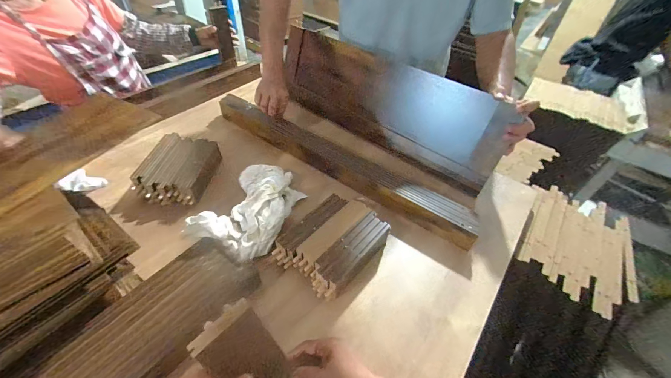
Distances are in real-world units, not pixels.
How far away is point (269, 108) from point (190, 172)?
276 millimetres

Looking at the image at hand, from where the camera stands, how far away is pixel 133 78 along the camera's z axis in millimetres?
973

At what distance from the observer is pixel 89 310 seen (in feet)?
1.534

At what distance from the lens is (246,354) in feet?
1.096

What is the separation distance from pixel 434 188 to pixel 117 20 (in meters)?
1.145

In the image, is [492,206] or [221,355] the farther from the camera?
[492,206]

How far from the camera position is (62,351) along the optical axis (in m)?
0.423

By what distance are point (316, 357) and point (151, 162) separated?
0.608 meters

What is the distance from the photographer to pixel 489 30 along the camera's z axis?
838 mm

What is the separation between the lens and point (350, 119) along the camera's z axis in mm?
978

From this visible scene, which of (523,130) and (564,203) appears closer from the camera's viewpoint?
(523,130)

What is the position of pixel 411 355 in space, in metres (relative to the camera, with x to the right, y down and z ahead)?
(0.131, 0.287, 0.494)

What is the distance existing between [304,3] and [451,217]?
0.779 metres

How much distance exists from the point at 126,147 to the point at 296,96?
0.550 metres

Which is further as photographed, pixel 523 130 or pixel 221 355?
pixel 523 130

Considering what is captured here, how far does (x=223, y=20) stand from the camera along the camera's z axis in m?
1.032

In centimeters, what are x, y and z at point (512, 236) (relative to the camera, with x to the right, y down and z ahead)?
(41.7, 11.2, 67.6)

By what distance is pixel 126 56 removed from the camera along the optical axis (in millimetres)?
937

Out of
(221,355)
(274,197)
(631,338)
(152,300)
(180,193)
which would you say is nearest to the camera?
(221,355)

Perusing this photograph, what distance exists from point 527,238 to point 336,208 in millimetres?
499

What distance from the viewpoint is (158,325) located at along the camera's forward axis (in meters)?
0.466

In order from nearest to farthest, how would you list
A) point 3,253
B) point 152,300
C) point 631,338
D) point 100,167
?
point 3,253 < point 152,300 < point 100,167 < point 631,338

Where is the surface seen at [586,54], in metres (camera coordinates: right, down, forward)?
(1.420, -0.761, 1.624)
